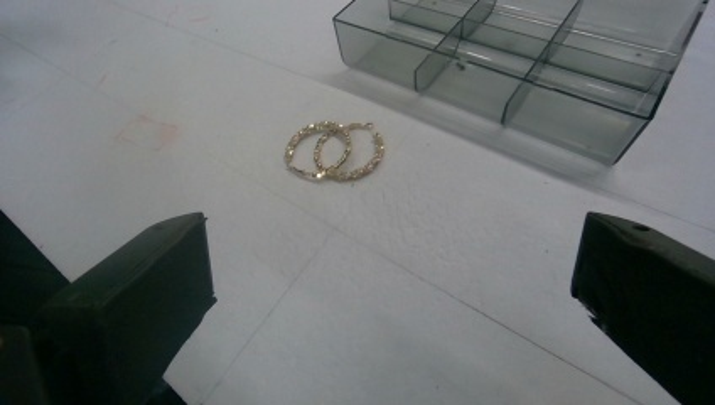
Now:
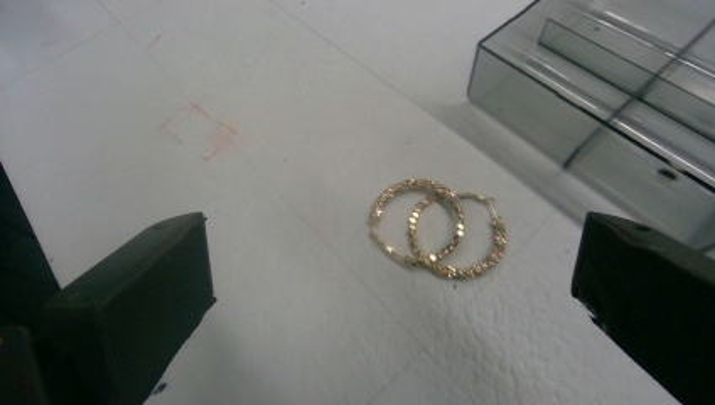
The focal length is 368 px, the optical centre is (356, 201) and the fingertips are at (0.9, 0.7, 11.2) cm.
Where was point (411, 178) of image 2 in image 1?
[311, 124]
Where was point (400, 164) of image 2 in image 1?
[303, 118]
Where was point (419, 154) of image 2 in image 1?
[315, 108]
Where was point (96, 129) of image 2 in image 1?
[64, 150]
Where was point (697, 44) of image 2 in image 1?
out of view
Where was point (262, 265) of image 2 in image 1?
[210, 207]
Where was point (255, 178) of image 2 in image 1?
[197, 153]
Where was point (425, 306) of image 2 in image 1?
[333, 202]
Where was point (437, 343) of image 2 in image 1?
[345, 223]
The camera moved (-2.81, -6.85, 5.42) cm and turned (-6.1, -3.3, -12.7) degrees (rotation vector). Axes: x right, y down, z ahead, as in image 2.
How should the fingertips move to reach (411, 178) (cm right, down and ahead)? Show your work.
Same point in image 1: (311, 124)
Lens distortion: small
With the camera's turn undone = (311, 124) rotated by (6.1, 3.3, 12.7) degrees = (354, 77)
Parallax in y = 77 - 178 = -101 px
Pixels from centre = 77 - 201 = -124 px
Depth = (focal length * move down - pixels from centre * move ahead) / parallax = (368 * (-6.85) - (-124) * 5.42) / (-101) = (-2520.8 - (-672.08)) / (-101) = -1848.72 / (-101) = 18.3 cm
Right of the camera = (x - centre x) * depth / focal length = (411 - 356) * 18.3 / 368 = 2.7 cm
Down from the camera = (y - centre y) * depth / focal length = (178 - 201) * 18.3 / 368 = -1.1 cm
From the fingertips = (right, down, depth) - fingertips = (2.7, -1.1, 18.3) - (0.9, 0.7, 11.2) = (1.8, -1.8, 7.1) cm
Between the fingers? no
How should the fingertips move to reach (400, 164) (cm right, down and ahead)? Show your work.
Same point in image 1: (303, 118)
Lens distortion: small
With the camera's turn undone = (303, 118) rotated by (6.1, 3.3, 12.7) degrees = (347, 69)
Parallax in y = 69 - 164 = -95 px
Pixels from centre = 69 - 201 = -132 px
Depth = (focal length * move down - pixels from centre * move ahead) / parallax = (368 * (-6.85) - (-132) * 5.42) / (-95) = (-2520.8 - (-715.44)) / (-95) = -1805.36 / (-95) = 19.0 cm
Right of the camera = (x - centre x) * depth / focal length = (400 - 356) * 19.0 / 368 = 2.3 cm
Down from the camera = (y - centre y) * depth / focal length = (164 - 201) * 19.0 / 368 = -1.9 cm
From the fingertips = (right, down, depth) - fingertips = (2.3, -1.9, 19.0) - (0.9, 0.7, 11.2) = (1.4, -2.6, 7.8) cm
Between the fingers? no
